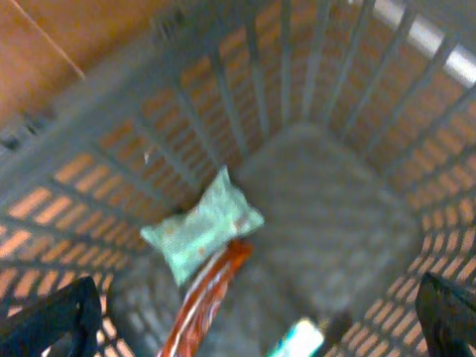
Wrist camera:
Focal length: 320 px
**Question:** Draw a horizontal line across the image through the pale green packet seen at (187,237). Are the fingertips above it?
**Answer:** No.

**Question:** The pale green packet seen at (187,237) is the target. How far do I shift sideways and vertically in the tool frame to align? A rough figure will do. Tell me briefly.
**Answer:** Move 3 inches to the left and 6 inches down.

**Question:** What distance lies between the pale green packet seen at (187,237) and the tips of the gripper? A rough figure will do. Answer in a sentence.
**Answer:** Measured at the fingertips, my distance to the pale green packet seen at (187,237) is 11 inches.

